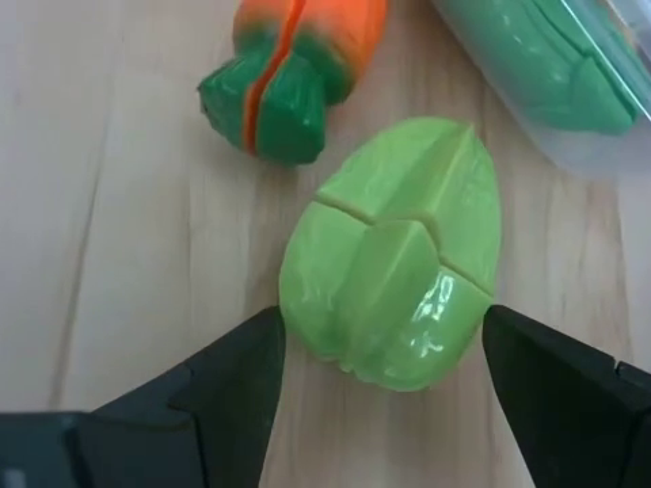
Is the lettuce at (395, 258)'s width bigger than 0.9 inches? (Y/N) Y
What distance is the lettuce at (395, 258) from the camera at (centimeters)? It's roughly 9.7 centimeters from the lens.
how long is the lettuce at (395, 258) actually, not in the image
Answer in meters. It comes to about 0.072 meters.
